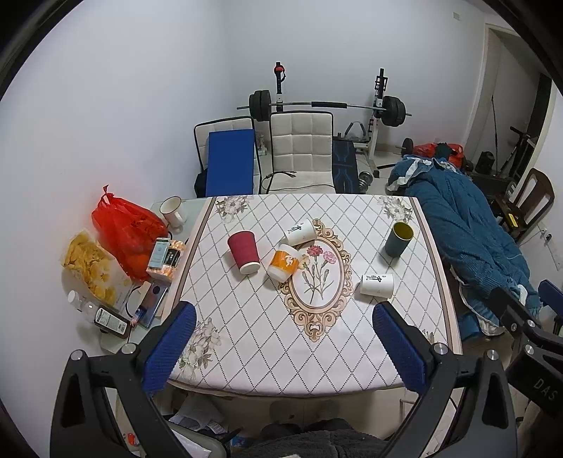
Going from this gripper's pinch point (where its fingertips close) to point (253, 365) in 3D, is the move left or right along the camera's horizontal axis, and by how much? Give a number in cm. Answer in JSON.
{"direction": "left", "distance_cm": 7.2}

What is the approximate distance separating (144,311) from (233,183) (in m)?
0.899

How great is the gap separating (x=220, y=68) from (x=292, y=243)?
5.715 feet

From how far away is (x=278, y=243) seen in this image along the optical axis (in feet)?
2.316

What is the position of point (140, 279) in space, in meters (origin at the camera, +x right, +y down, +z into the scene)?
(-0.491, 0.138, 0.626)

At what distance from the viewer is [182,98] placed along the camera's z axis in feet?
3.200

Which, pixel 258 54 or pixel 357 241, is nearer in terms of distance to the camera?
pixel 357 241

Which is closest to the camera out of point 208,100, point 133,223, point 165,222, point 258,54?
point 133,223

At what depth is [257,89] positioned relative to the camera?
1842 mm

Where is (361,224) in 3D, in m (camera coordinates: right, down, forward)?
(0.281, -0.054, 0.734)

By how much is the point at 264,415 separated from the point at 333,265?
93.9cm

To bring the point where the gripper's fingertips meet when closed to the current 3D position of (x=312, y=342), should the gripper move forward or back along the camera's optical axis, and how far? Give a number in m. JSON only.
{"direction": "forward", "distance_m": 0.376}

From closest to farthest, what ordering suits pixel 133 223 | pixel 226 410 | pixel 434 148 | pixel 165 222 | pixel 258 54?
1. pixel 133 223
2. pixel 165 222
3. pixel 226 410
4. pixel 258 54
5. pixel 434 148

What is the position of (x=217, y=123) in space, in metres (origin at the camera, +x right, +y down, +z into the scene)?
(-0.411, -0.735, 1.194)

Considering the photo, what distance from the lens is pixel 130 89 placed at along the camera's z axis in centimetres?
55.9

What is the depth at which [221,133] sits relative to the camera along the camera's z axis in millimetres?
1200

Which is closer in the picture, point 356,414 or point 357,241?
point 357,241

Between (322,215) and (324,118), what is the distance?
0.773 m

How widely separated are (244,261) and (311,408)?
35.82 inches

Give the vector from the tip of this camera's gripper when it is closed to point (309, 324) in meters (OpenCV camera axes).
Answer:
(0.071, 0.189, 0.408)

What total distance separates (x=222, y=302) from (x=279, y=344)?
202 mm

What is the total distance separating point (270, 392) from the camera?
1.420 feet

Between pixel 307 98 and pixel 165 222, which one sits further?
pixel 307 98

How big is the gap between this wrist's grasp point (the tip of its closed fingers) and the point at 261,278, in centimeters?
51.1

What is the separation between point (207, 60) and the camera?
1.119 m

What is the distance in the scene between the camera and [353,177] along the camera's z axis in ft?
5.887

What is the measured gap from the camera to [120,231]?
0.556 metres
